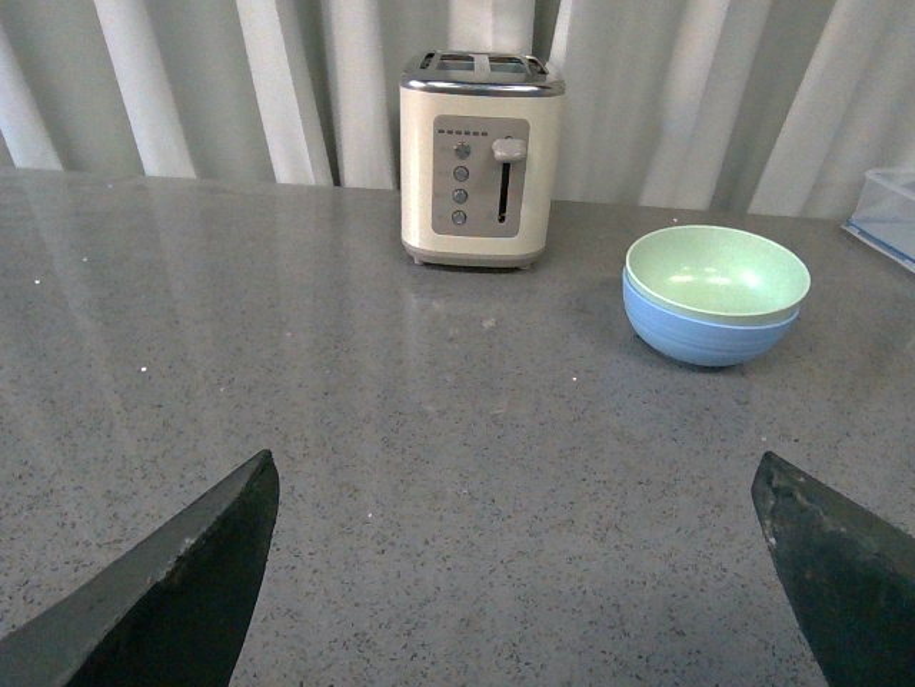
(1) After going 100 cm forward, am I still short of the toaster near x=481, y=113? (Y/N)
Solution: N.
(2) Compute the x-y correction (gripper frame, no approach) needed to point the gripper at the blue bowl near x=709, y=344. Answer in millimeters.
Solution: 174 mm to the right, then 131 mm down.
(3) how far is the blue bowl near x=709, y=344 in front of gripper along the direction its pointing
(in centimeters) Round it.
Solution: 28 cm.
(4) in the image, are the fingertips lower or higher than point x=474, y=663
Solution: Higher.
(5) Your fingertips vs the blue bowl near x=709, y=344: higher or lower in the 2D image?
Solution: Lower.
